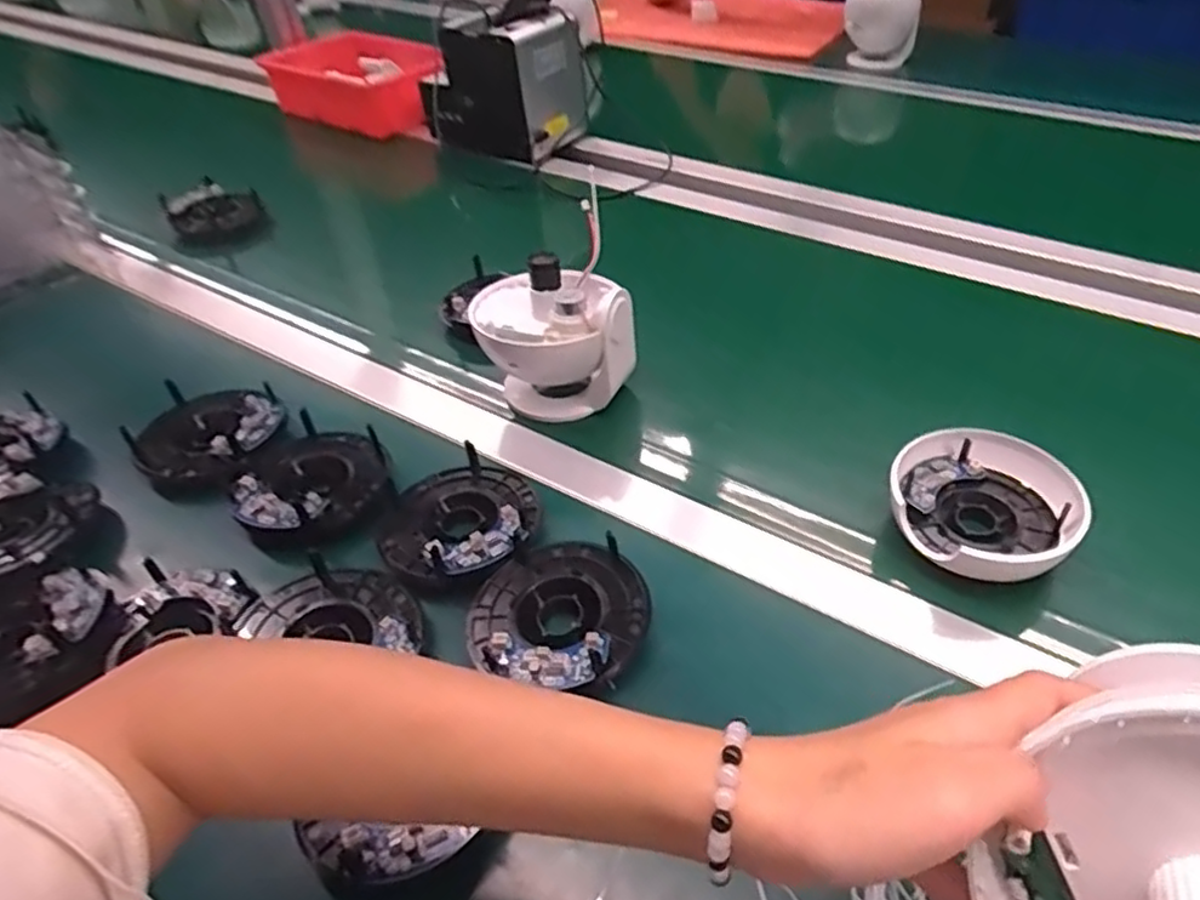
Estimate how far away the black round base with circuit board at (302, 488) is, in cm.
51.2
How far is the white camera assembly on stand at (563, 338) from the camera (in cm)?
58.8
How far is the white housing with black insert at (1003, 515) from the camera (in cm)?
48.1
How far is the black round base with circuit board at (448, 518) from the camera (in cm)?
48.3
